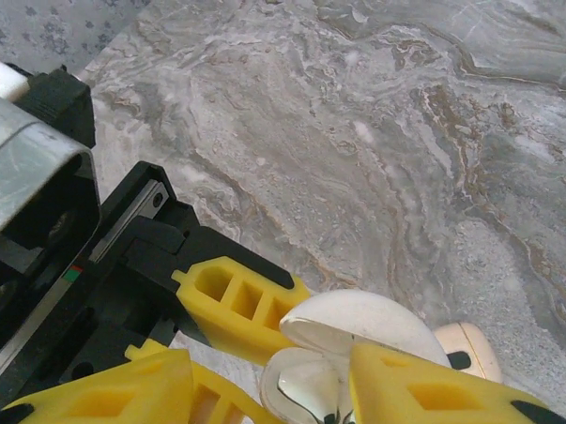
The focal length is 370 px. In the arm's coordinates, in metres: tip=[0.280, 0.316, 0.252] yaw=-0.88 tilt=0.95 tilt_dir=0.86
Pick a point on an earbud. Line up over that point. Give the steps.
Earbud: pixel (310, 384)
Going straight down, the gripper lands at: (279, 367)
Offset right in the image ≈ 0.008 m
Offset up in the image ≈ -0.004 m
Image right, in the arm's axes = (cos(yaw), sin(yaw)) = (cos(-0.88), sin(-0.88)) = (0.637, -0.771)
Image up, in the arm's axes = (-sin(yaw), cos(yaw)) = (0.771, 0.637)
Move = offset right × image right + offset up × image up = 0.008 × (0.637, -0.771) + (-0.004) × (0.771, 0.637) = (0.002, -0.009) m
New position = tip + move = (0.280, 0.316) + (0.002, -0.009) = (0.282, 0.307) m
Length of the move = √(0.002² + (-0.009)²) = 0.009 m
Lined up to begin with (within 0.02 m)? 0.009 < 0.02, so yes
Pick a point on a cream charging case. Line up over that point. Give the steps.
Cream charging case: pixel (335, 319)
Going straight down, the gripper lands at: (279, 367)
Offset right in the image ≈ 0.017 m
Offset up in the image ≈ 0.011 m
Image right, in the arm's axes = (cos(yaw), sin(yaw)) = (cos(-0.88), sin(-0.88)) = (0.637, -0.771)
Image up, in the arm's axes = (-sin(yaw), cos(yaw)) = (0.771, 0.637)
Move = offset right × image right + offset up × image up = 0.017 × (0.637, -0.771) + 0.011 × (0.771, 0.637) = (0.019, -0.006) m
New position = tip + move = (0.280, 0.316) + (0.019, -0.006) = (0.299, 0.310) m
Length of the move = √(0.019² + (-0.006)²) = 0.01992 m
Lined up to begin with (within 0.02 m)? 0.01992 < 0.02, so yes
